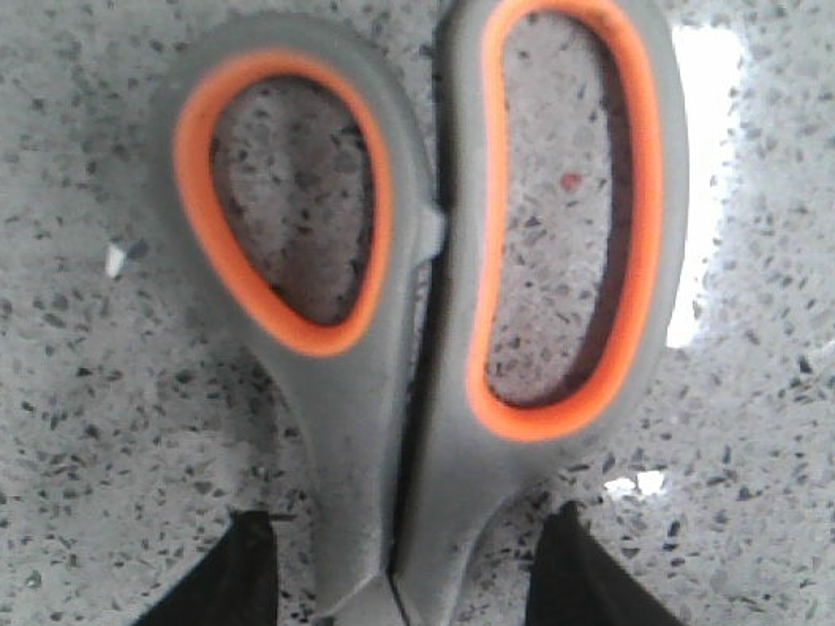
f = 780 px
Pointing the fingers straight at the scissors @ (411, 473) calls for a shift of zero centimetres right and one centimetre up.
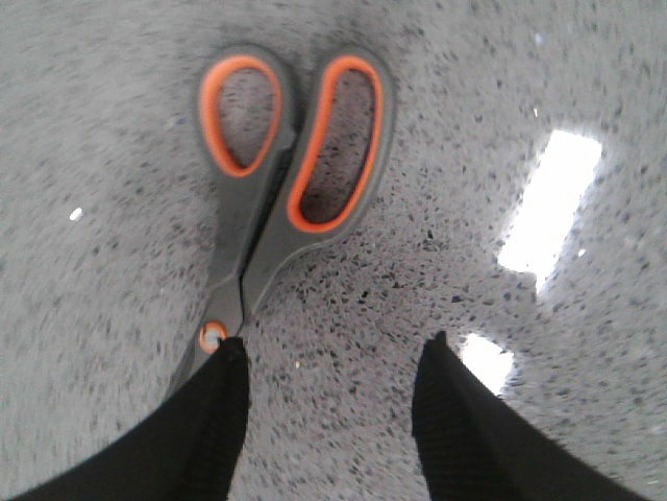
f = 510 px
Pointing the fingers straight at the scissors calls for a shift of three centimetres left and zero centimetres up.
